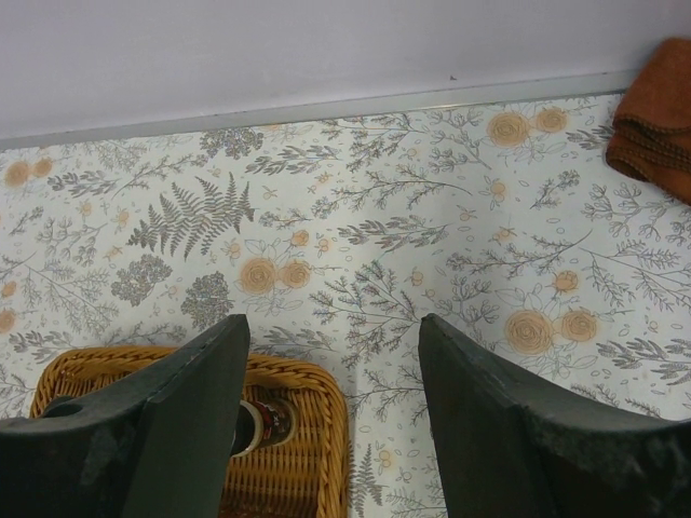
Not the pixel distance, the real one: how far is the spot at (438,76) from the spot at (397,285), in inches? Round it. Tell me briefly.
I get 9 in.
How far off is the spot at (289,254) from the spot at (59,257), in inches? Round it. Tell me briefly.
My estimate is 11 in.
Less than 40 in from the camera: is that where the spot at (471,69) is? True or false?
true
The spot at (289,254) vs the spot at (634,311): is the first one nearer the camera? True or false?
false
